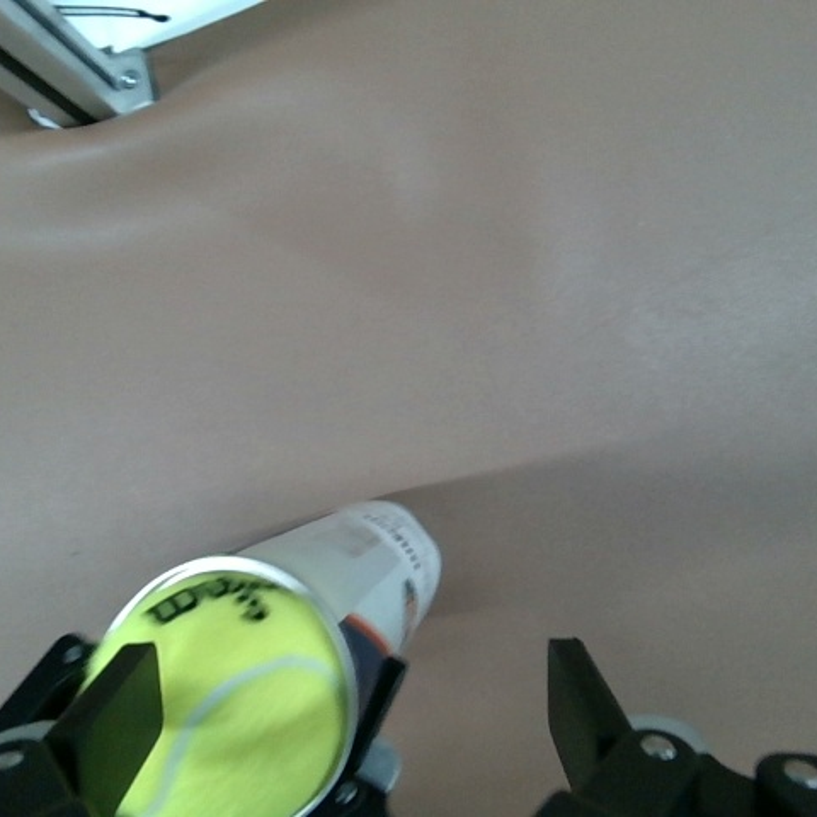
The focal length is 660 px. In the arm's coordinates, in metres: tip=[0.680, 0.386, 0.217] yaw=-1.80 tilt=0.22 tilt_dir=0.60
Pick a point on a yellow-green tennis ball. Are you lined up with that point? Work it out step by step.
Yellow-green tennis ball: pixel (251, 676)
Where the gripper would land: (371, 625)
Gap right in the image ≈ -0.022 m
Gap up in the image ≈ -0.003 m
Image right, in the arm's axes = (cos(yaw), sin(yaw)) = (cos(-1.80), sin(-1.80)) = (-0.227, -0.974)
Image up, in the arm's axes = (-sin(yaw), cos(yaw)) = (0.974, -0.227)
Move = gap right × image right + gap up × image up = -0.022 × (-0.227, -0.974) + (-0.003) × (0.974, -0.227) = (0.002, 0.022) m
New position = tip + move = (0.680, 0.386) + (0.002, 0.022) = (0.682, 0.408) m
Distance to move = √(0.002² + 0.022²) = 0.022 m
Lined up (within 0.02 m)? 0.022 ≥ 0.02, so no
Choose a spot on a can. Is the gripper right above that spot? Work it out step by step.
Can: pixel (365, 562)
Where the gripper would land: (371, 625)
Gap right in the image ≈ -0.011 m
Gap up in the image ≈ 0.009 m
Image right, in the arm's axes = (cos(yaw), sin(yaw)) = (cos(-1.80), sin(-1.80)) = (-0.227, -0.974)
Image up, in the arm's axes = (-sin(yaw), cos(yaw)) = (0.974, -0.227)
Move = gap right × image right + gap up × image up = -0.011 × (-0.227, -0.974) + 0.009 × (0.974, -0.227) = (0.011, 0.009) m
New position = tip + move = (0.680, 0.386) + (0.011, 0.009) = (0.691, 0.395) m
Distance to move = √(0.011² + 0.009²) = 0.014 m
Lined up (within 0.02 m)? 0.014 < 0.02, so yes
